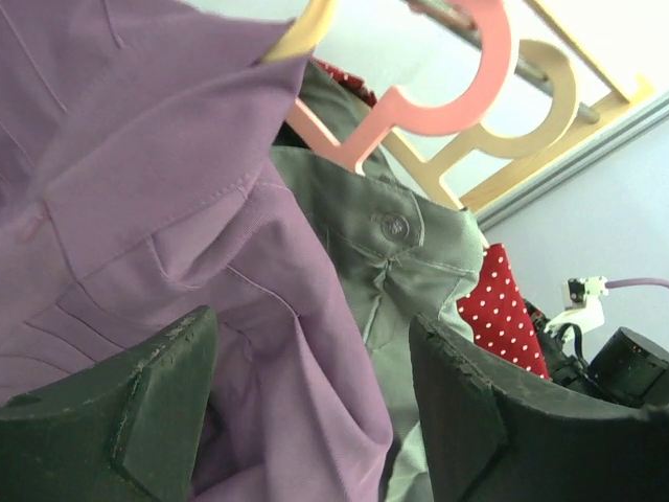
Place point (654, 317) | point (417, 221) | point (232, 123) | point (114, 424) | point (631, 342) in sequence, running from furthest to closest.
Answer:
point (654, 317) → point (631, 342) → point (417, 221) → point (232, 123) → point (114, 424)

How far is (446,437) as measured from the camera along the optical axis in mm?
101

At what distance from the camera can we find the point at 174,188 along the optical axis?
176mm

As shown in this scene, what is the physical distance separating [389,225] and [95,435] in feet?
0.639

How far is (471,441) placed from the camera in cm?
8.6

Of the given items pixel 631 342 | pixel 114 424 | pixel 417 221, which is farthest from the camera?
pixel 631 342

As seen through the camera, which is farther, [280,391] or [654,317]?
[654,317]

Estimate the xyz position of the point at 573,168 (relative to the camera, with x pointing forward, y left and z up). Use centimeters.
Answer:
(89.2, -46.4, 16.0)

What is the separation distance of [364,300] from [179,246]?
117 mm

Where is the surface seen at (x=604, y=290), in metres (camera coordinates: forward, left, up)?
(0.503, -0.296, -0.043)

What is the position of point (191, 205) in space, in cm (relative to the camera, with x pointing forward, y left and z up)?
(17.7, 5.7, 1.8)

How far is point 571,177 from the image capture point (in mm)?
897

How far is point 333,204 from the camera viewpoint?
250mm

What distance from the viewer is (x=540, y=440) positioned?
6.2 centimetres

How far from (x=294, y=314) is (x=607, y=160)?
86.6cm

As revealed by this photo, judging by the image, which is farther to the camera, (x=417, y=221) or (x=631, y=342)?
(x=631, y=342)

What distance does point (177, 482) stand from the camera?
0.104 metres

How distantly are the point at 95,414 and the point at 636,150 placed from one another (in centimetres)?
97.3

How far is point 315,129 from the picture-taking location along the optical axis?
27.2cm

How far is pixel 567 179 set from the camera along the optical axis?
903 millimetres

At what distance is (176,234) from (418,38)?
0.543m

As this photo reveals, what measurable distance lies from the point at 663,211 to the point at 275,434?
83.3cm
